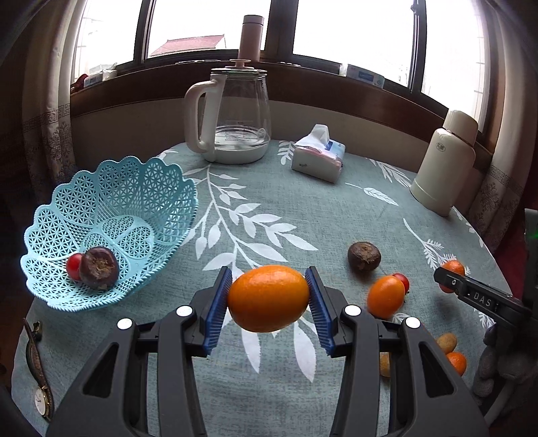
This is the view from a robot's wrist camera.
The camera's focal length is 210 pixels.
Q1. Would you mind estimating how wide the orange oval fruit located at <268, 298> is in cm? Number only.
A1. 4.2

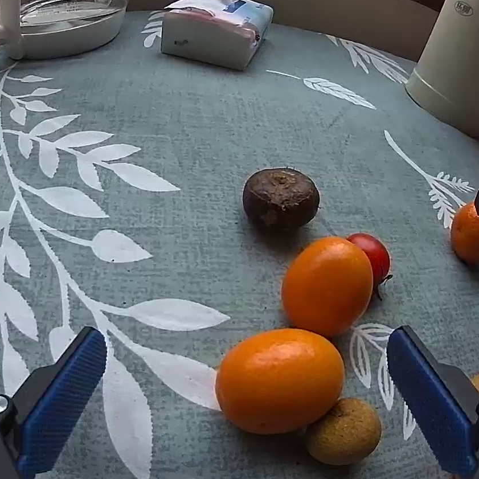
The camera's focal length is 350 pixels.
Q2. Would you mind estimating how wide the dark brown fruit located at <280, 197> is in cm? Number only.
A2. 3.9

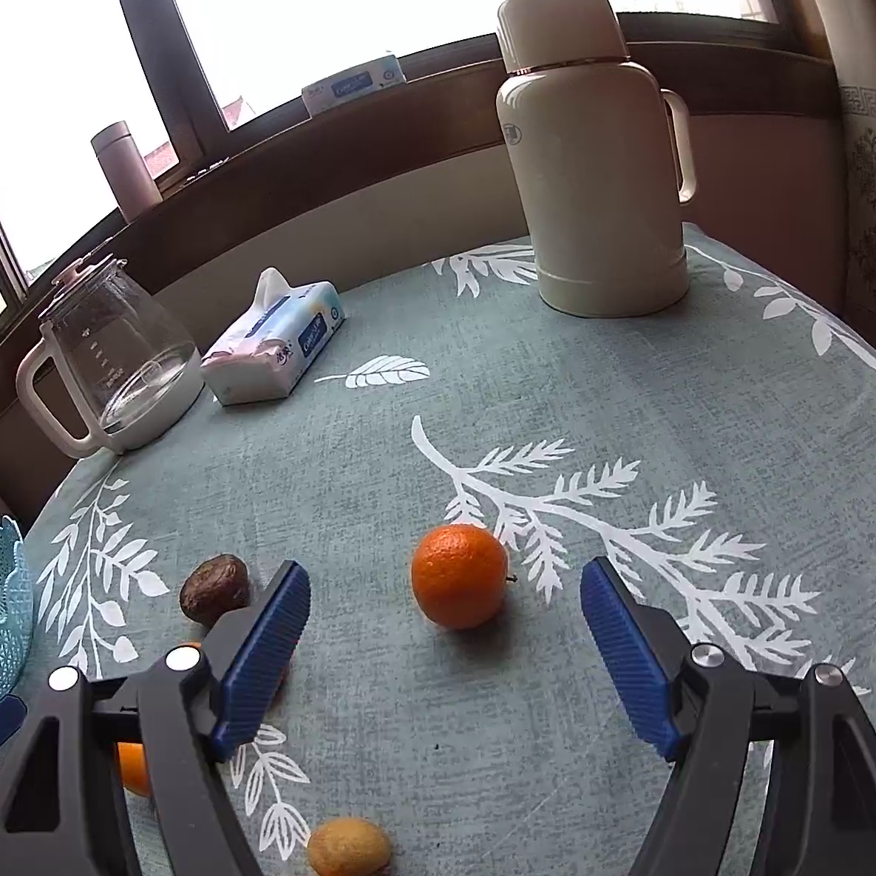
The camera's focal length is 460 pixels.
Q3. Would you mind estimating how wide the round orange located at <459, 563> is in cm? Number only.
A3. 3.4

